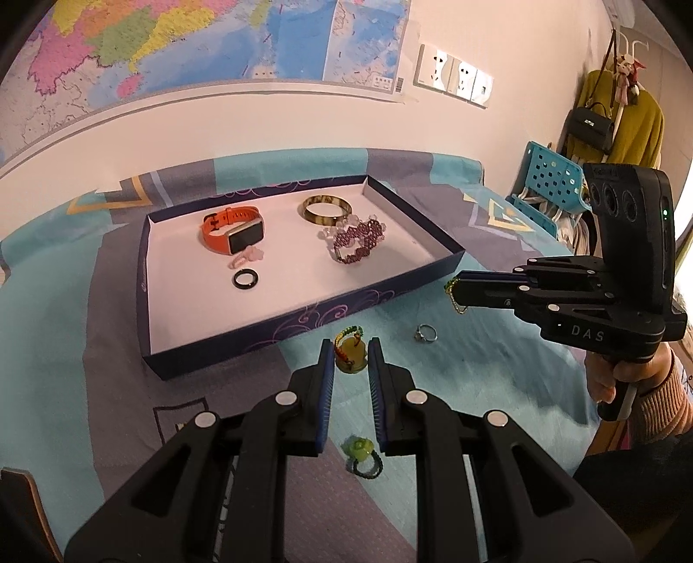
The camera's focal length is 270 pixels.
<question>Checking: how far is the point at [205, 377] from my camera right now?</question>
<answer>153 mm</answer>
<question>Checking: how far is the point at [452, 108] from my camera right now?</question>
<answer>455 mm</answer>
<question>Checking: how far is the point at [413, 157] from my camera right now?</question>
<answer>481 mm</answer>
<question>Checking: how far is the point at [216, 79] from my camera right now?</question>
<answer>240 mm</answer>
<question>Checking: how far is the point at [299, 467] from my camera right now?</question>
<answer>125 mm</answer>
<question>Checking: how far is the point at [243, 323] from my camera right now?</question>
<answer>190 mm</answer>
